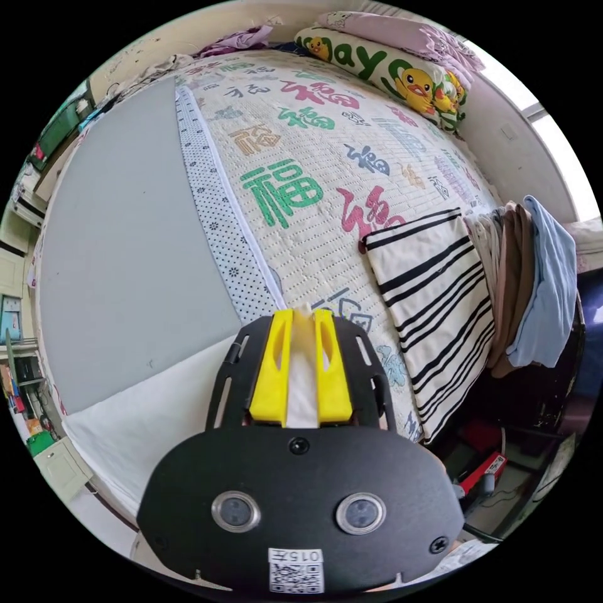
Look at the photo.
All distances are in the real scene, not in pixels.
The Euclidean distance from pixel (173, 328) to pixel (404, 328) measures 9.6 inches.
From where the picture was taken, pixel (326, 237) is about 7.0 inches away.
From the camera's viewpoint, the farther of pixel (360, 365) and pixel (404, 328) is pixel (404, 328).
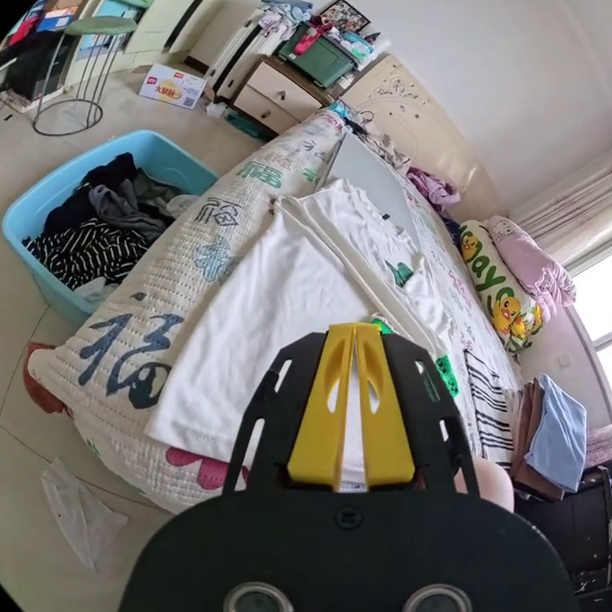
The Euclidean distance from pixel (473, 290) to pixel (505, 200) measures 51.9 inches.
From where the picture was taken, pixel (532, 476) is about 16.1 inches away.
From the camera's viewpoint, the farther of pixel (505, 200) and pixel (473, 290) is pixel (505, 200).
